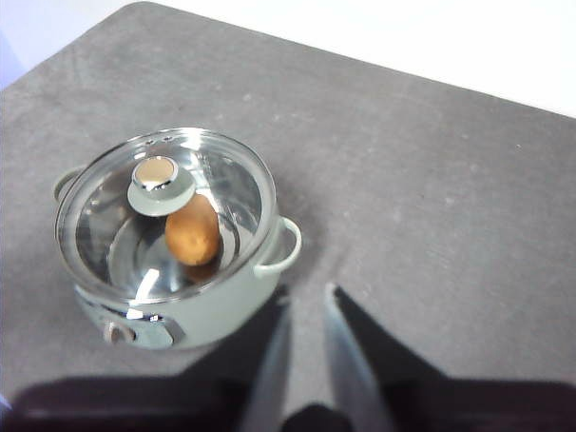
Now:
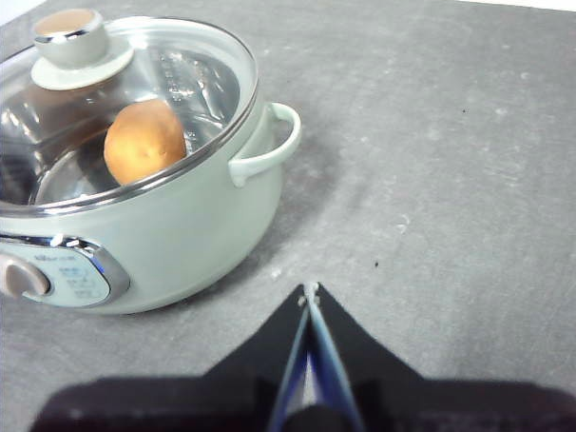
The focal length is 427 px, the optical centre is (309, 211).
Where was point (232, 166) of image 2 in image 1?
[256, 269]
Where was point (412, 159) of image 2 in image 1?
[379, 236]
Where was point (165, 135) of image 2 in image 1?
[208, 228]
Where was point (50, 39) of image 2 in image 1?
[145, 187]
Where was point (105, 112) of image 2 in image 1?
hidden
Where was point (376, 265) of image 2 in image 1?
hidden
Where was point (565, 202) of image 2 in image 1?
[479, 284]
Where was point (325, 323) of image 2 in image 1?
on the gripper
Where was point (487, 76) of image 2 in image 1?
[445, 165]
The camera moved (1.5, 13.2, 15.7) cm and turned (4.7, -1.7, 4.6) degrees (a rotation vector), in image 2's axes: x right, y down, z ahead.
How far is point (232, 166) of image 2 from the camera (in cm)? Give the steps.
In image 1: (256, 269)
Lens distortion: small
Corrected for the turn = (256, 269) rotated by (-4.7, 1.7, -4.6) degrees = (274, 309)
Disparity in y = 309 - 166 = 143 px
Pixels from centre = 309 - 211 = 98 px
Depth = (focal length · move down - pixels from centre · move ahead) / disparity = (427 · 13.2 - 98 · 15.7) / 143 = (5636.4 - 1538.6) / 143 = 4097.8 / 143 = 28.7 cm
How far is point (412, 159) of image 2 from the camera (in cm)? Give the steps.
In image 1: (379, 236)
Lens distortion: small
Corrected for the turn = (379, 236) rotated by (-4.7, 1.7, -4.6) degrees = (396, 265)
Disparity in y = 265 - 159 = 106 px
Pixels from centre = 265 - 211 = 54 px
Depth = (focal length · move down - pixels from centre · move ahead) / disparity = (427 · 13.2 - 54 · 15.7) / 106 = (5636.4 - 847.8) / 106 = 4788.6 / 106 = 45.2 cm
